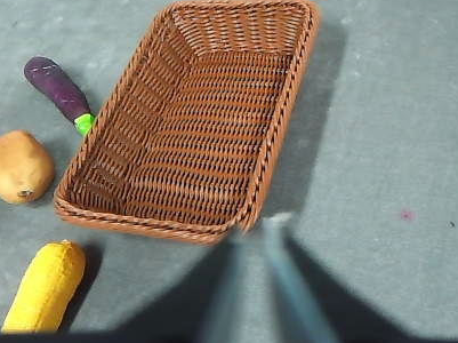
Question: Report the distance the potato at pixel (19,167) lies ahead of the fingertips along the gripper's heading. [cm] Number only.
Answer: 34.2

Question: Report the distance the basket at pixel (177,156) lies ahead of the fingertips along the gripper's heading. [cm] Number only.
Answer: 36.0

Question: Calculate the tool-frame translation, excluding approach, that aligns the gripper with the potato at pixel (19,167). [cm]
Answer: left 23.5, then down 13.7

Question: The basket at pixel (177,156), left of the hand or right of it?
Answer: left

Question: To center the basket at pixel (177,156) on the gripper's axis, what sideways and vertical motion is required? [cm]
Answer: left 8.6, then down 13.3

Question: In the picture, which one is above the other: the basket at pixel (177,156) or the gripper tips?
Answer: the basket at pixel (177,156)

